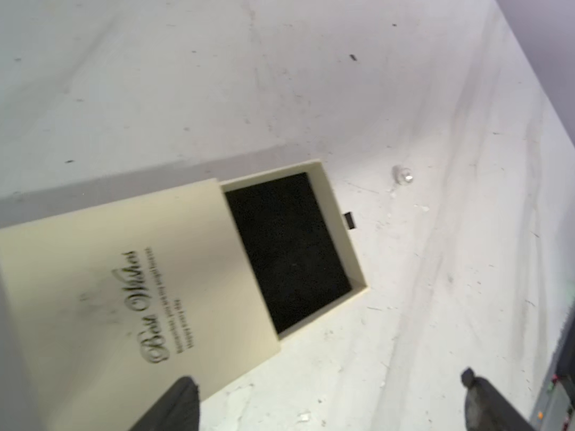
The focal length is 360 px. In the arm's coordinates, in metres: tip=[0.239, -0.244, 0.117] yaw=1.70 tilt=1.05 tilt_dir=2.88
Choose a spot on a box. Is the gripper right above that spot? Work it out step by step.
Box: pixel (158, 287)
Where the gripper would land: (218, 392)
Offset right in the picture ≈ -0.040 m
Offset up in the picture ≈ 0.034 m
Picture right, in the arm's axes = (cos(yaw), sin(yaw)) = (cos(1.70), sin(1.70)) = (-0.129, 0.992)
Picture up, in the arm's axes = (-sin(yaw), cos(yaw)) = (-0.992, -0.129)
Move = offset right × picture right + offset up × picture up = -0.040 × (-0.129, 0.992) + 0.034 × (-0.992, -0.129) = (-0.029, -0.044) m
New position = tip + move = (0.239, -0.244) + (-0.029, -0.044) = (0.210, -0.288) m
Distance to move = √((-0.029)² + (-0.044)²) = 0.053 m
Lined up (within 0.02 m)? 0.053 ≥ 0.02, so no
